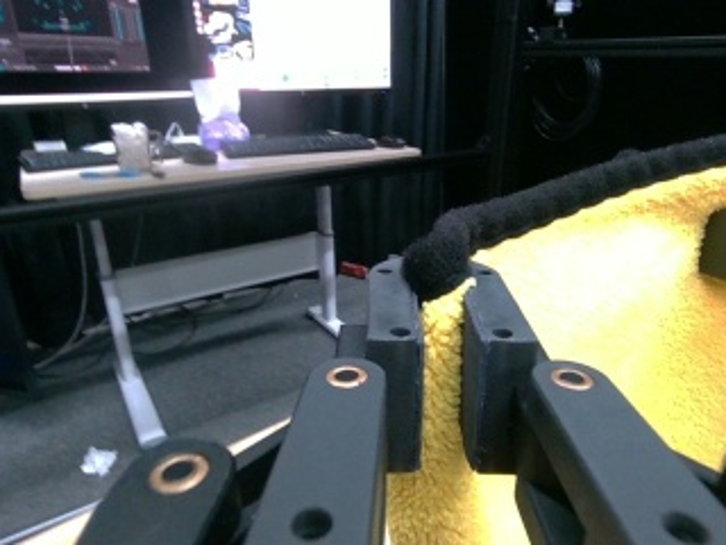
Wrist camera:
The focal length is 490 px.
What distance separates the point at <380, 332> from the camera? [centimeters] 8.1
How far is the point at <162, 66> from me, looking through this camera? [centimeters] 142.6
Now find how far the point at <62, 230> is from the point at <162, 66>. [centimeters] 67.4
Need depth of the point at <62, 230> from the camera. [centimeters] 168.4
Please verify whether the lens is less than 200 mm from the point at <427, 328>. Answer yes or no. Yes
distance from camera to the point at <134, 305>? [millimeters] 1581
